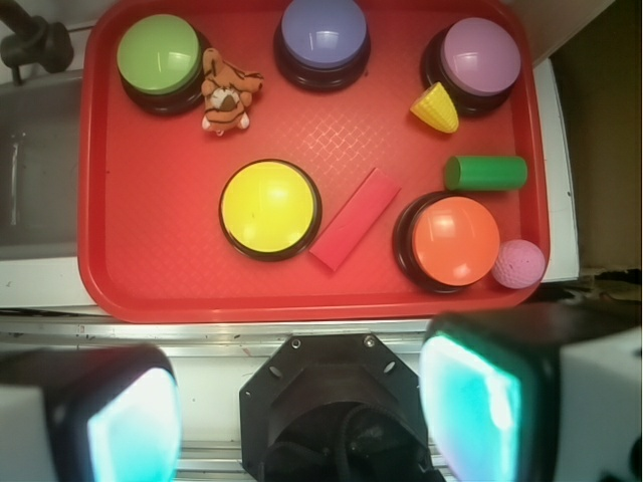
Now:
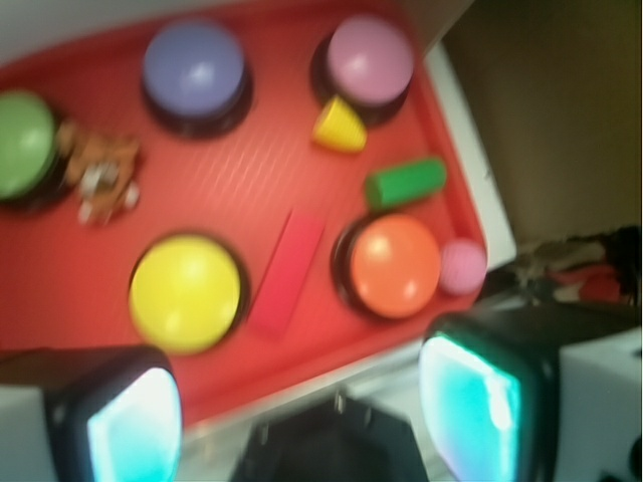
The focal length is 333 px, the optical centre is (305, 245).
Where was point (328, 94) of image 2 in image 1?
[433, 80]
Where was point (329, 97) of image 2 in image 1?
[433, 82]
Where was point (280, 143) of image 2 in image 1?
[379, 111]
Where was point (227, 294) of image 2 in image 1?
[299, 223]
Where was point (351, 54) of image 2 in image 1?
[463, 48]
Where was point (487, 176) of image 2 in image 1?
[567, 194]
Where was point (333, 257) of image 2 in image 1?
[398, 221]
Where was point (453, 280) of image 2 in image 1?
[506, 273]
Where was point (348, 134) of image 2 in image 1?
[443, 114]
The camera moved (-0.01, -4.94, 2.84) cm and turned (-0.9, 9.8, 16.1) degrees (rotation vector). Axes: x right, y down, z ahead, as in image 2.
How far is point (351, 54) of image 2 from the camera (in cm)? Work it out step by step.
In image 1: (463, 48)
Lens distortion: too large to triangulate
Depth ≈ 25.0 cm
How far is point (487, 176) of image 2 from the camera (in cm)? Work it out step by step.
In image 1: (567, 194)
Lens distortion: too large to triangulate
Depth ≈ 31.4 cm
